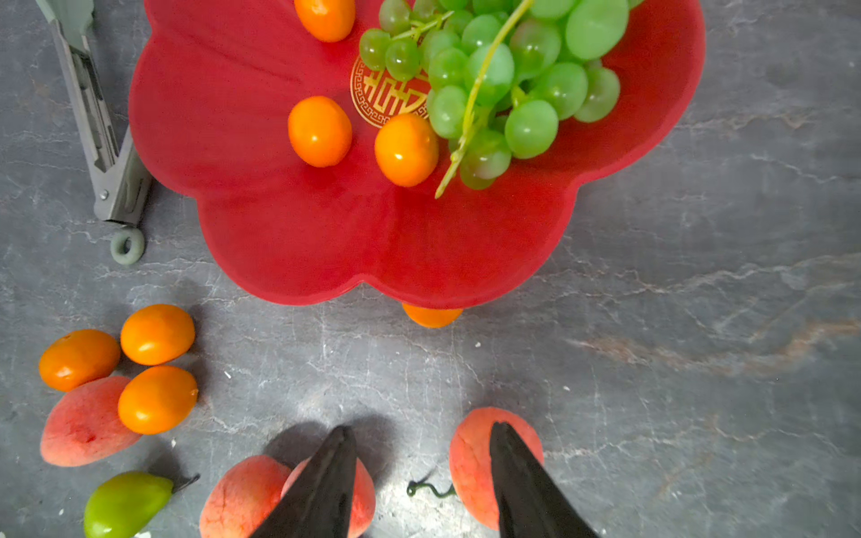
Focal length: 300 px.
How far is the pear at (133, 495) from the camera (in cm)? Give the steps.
True size ≈ 3.0 cm
Edge pixels: (115, 476), (153, 517)
Apparent size = √((153 − 115)² + (517 − 476)²) = 56 px
Distance = focal length × true size / apparent size = 300 × 3.0 / 56 = 16.1 cm
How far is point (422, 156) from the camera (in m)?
0.147
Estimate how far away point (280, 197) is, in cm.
15.6
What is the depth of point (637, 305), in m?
0.148
